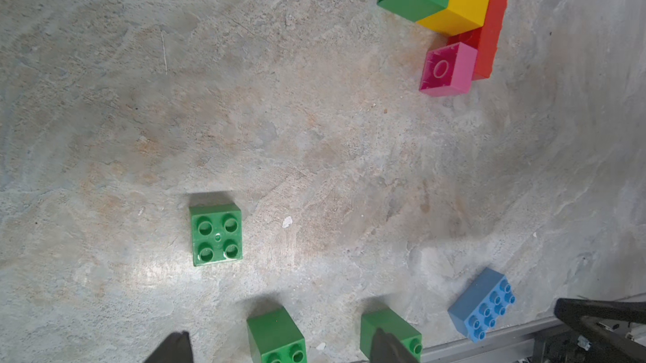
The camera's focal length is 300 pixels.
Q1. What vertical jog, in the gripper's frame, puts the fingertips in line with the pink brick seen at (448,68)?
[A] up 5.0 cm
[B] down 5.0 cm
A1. A

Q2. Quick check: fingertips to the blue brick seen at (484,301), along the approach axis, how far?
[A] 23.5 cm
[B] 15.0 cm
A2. B

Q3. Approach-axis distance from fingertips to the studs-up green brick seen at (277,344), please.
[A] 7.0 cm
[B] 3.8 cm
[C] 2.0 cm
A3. A

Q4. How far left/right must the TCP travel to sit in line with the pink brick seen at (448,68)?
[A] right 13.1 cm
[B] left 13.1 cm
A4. A

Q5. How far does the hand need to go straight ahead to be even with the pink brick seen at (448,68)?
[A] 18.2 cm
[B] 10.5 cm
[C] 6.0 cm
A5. A

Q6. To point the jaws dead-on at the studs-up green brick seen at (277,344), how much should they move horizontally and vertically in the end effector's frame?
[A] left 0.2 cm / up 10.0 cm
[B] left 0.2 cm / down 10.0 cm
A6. B

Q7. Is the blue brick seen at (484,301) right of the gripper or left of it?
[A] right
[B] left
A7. A

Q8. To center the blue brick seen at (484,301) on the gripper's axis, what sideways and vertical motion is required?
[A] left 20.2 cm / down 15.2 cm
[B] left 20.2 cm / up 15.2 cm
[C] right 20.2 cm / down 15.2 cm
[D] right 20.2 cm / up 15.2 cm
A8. C

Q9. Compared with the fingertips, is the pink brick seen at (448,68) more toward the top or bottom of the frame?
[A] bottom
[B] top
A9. B

